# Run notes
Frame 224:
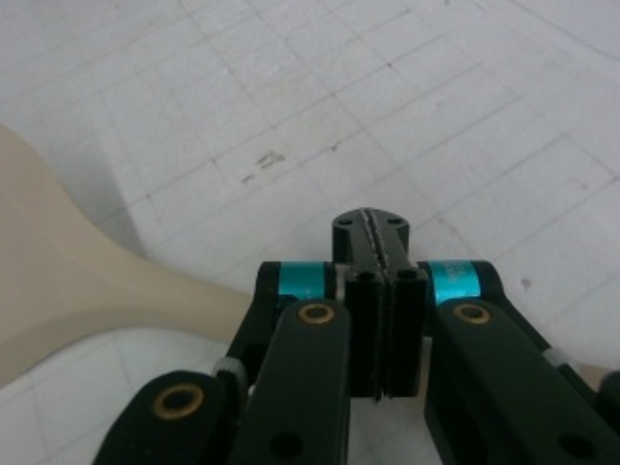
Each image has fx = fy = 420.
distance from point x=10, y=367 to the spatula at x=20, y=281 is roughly 2.1 cm
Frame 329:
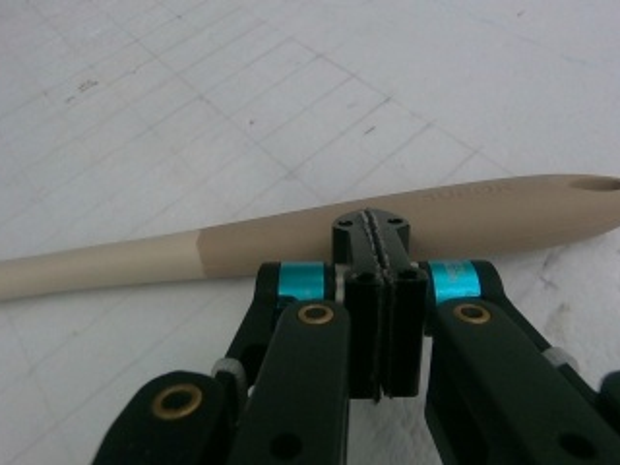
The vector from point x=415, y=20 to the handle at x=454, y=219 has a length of 12.0 cm.
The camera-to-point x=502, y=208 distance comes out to 9.5 cm.
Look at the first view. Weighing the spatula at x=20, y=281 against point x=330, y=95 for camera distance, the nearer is the spatula at x=20, y=281.
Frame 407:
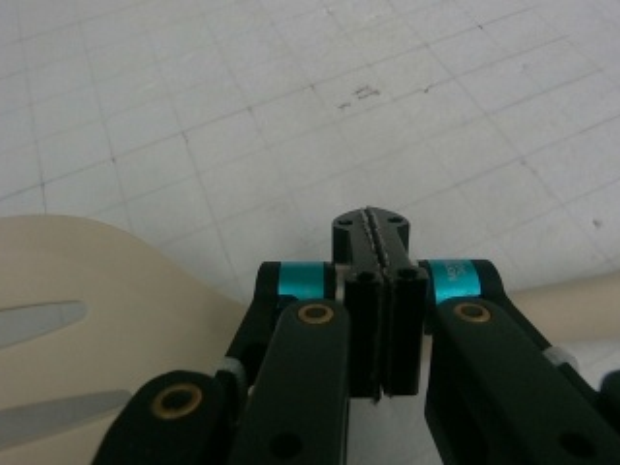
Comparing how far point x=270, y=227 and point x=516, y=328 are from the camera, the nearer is point x=516, y=328.
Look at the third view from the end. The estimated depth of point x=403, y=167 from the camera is 12.8 cm.
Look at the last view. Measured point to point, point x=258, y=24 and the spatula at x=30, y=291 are 12.6 cm apart.
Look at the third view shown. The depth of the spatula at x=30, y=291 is 10.9 cm.
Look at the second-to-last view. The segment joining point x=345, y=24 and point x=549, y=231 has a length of 13.3 cm.
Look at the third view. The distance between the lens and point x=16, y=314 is 10.6 cm.
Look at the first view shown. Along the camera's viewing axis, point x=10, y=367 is 10.3 cm out.
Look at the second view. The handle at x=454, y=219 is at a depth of 9.7 cm.
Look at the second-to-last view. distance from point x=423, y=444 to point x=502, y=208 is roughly 5.7 cm
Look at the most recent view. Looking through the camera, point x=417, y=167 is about 13.1 cm away.
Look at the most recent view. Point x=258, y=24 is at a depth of 16.9 cm.
